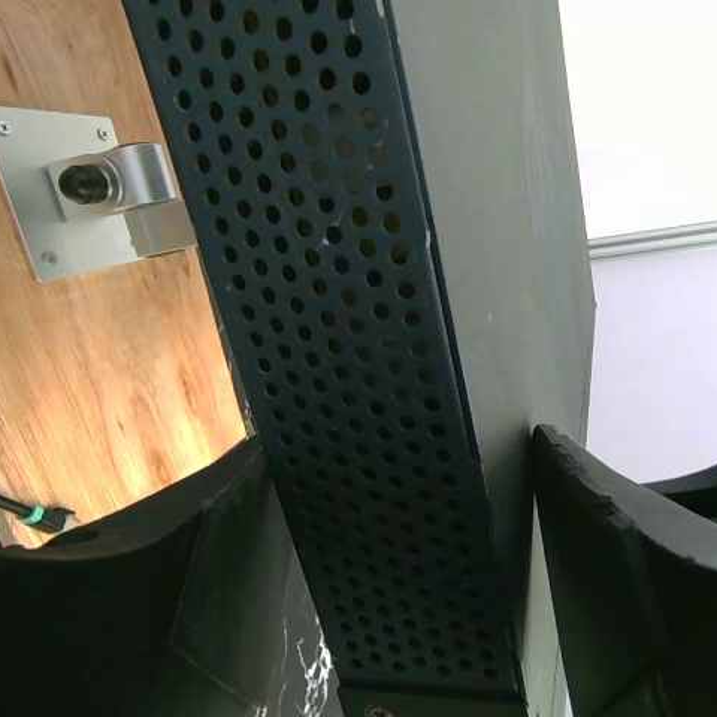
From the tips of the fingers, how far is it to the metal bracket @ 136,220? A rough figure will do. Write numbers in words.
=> two hundred ninety-three millimetres
